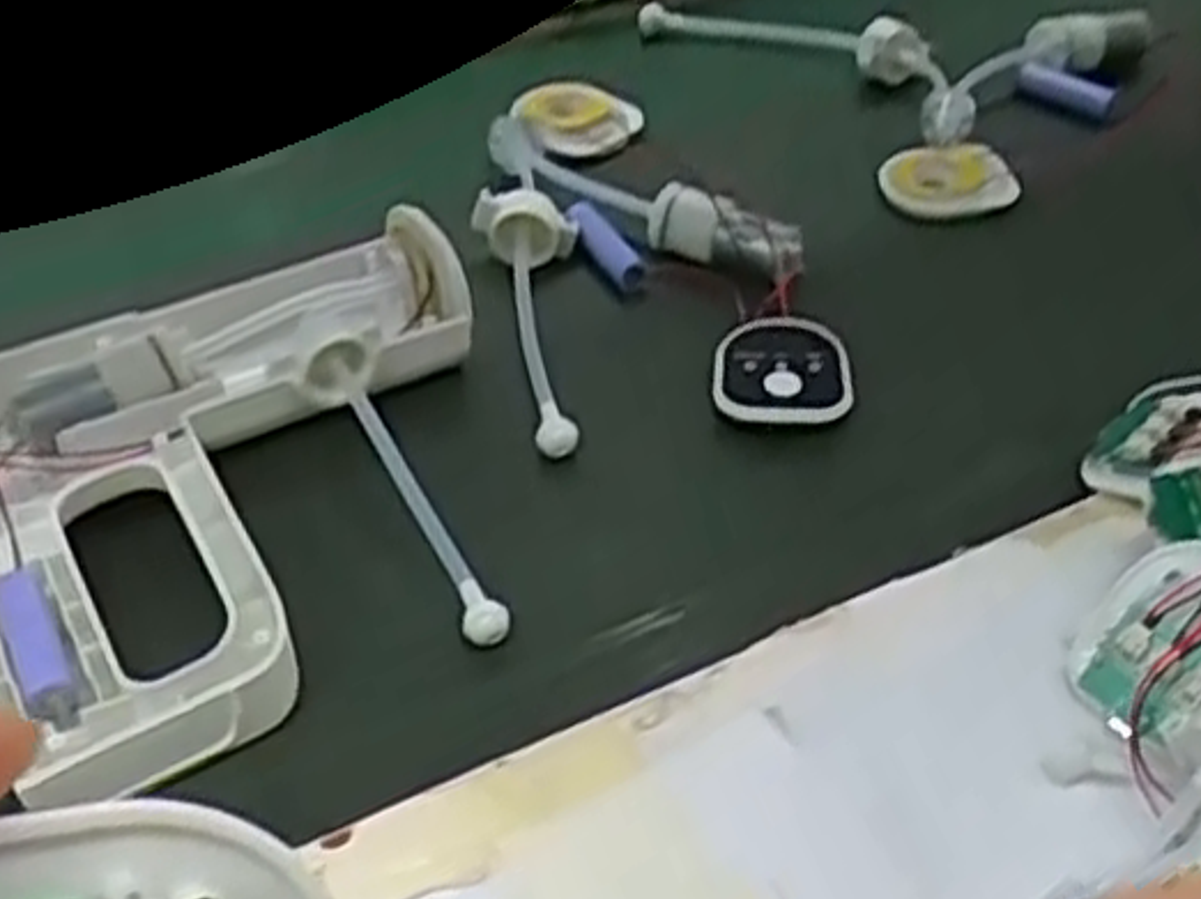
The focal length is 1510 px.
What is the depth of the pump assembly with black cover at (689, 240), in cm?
61.1
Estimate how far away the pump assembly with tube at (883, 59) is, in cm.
71.8
